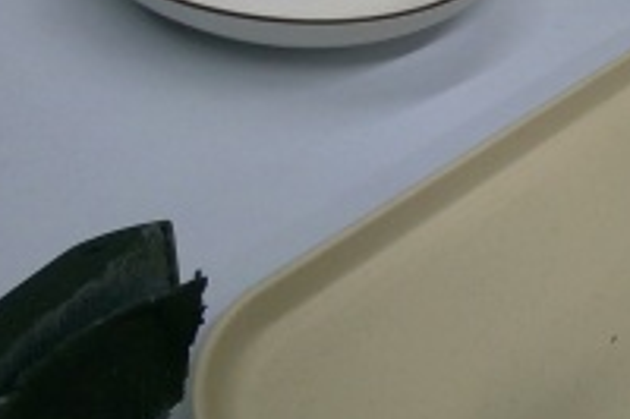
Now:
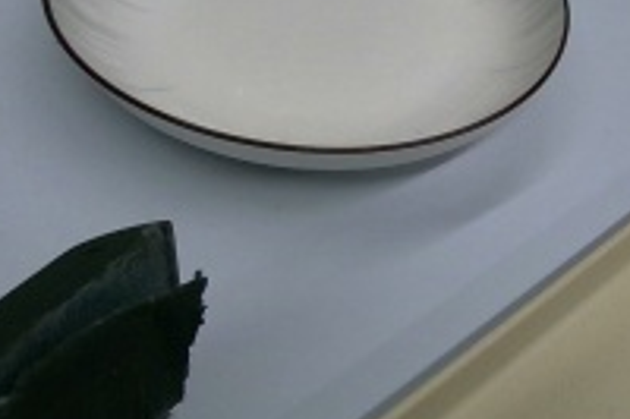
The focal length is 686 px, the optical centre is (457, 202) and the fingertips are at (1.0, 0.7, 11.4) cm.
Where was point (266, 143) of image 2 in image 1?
[264, 17]
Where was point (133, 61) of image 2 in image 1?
out of view
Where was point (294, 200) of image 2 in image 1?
[287, 79]
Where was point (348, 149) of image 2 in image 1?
[334, 20]
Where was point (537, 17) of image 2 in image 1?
out of view
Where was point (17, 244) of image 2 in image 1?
[50, 139]
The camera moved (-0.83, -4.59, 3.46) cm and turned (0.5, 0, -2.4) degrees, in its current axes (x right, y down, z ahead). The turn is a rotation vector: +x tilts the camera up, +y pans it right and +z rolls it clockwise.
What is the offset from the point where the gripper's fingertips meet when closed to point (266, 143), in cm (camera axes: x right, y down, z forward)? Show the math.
In image 1: (264, 17)
Lens distortion: small
Corrected for the turn = (264, 17) rotated by (-0.5, 0, 2.4) degrees = (272, 16)
Shift in y = 16 − 143 = -127 px
Pixels from centre = 16 − 202 = -186 px
Depth = (focal length × move down − pixels from centre × move ahead) / shift = (686 × (-4.59) − (-186) × 3.46) / (-127) = (-3148.74 − (-643.56)) / (-127) = -2505.18 / (-127) = 19.7 cm
Right of the camera = (x − centre x) × depth / focal length = (266 − 457) × 19.7 / 686 = -5.5 cm
Down from the camera = (y − centre y) × depth / focal length = (143 − 202) × 19.7 / 686 = -1.7 cm
From the fingertips = (right, down, depth) − fingertips = (-5.5, -1.7, 19.7) − (1.0, 0.7, 11.4) = (-6.5, -2.4, 8.3) cm
Between the fingers? no
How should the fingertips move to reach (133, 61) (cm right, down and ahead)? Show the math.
In image 1: out of view, so can't triangulate
Depth by eye ≈ 24.0 cm
Right of the camera = (x − centre x) × depth / focal length = (133 − 457) × 24.0 / 686 = -11.3 cm
Down from the camera = (y − centre y) × depth / focal length = (61 − 202) × 24.0 / 686 = -4.9 cm
From the fingertips = (right, down, depth) − fingertips = (-11.3, -4.9, 24.0) − (1.0, 0.7, 11.4) = (-12.3, -5.6, 12.6) cm
Between the fingers? no
